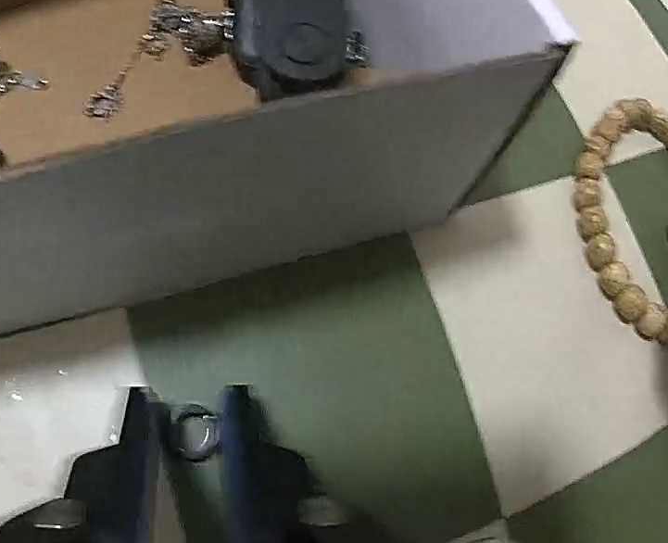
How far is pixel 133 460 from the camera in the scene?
92 millimetres

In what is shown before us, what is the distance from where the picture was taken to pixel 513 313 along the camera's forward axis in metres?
0.149

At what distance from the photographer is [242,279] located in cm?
14.0

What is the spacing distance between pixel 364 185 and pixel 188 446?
7.0 centimetres

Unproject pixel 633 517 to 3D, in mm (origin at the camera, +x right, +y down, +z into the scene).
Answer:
(90, 68, 136)

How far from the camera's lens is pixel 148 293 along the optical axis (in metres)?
0.130

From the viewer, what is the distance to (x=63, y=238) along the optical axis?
3.56 inches

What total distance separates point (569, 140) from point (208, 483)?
14.8 cm

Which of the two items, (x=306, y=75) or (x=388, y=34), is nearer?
(x=306, y=75)

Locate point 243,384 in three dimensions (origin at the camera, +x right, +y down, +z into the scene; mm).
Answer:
(-21, 27, 132)

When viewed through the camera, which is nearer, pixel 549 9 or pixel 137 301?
pixel 549 9

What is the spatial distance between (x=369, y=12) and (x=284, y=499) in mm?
134

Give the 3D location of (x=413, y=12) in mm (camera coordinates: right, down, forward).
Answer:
(23, -64, 133)

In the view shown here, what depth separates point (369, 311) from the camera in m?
0.143

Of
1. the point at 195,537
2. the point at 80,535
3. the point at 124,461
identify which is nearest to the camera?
the point at 80,535

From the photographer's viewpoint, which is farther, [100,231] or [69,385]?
[69,385]

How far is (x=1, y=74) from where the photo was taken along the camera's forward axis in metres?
0.146

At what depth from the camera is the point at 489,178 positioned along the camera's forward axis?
162mm

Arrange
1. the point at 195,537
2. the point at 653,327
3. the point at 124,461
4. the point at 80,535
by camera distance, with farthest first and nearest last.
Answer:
the point at 653,327
the point at 195,537
the point at 124,461
the point at 80,535

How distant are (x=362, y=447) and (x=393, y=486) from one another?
0.013 meters

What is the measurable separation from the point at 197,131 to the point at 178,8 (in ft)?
0.374

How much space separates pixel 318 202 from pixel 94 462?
66 mm

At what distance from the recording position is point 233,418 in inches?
4.30
